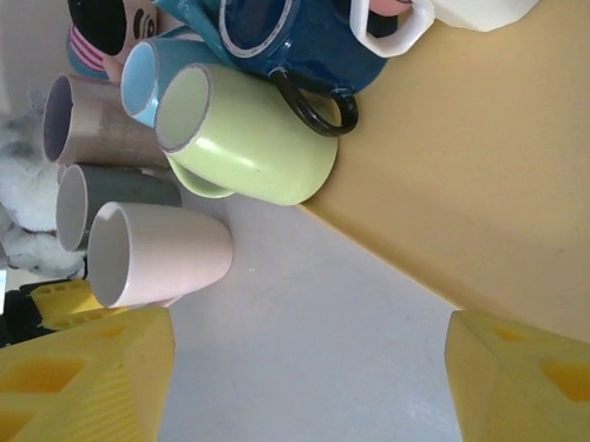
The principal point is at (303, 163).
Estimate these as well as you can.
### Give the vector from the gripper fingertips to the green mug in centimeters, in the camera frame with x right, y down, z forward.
(-4.4, -4.9, 17.6)

